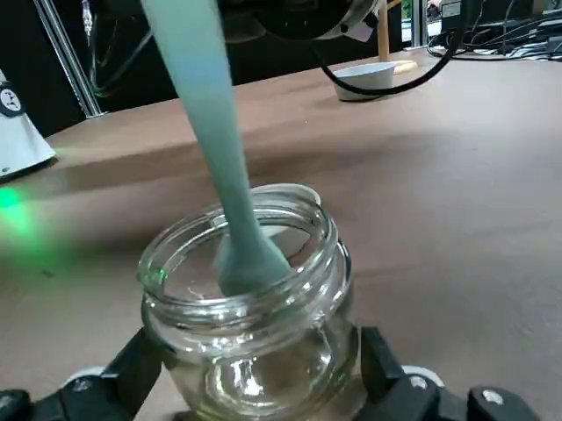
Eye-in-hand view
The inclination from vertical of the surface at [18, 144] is 0 deg.
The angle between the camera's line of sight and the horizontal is 27 deg.
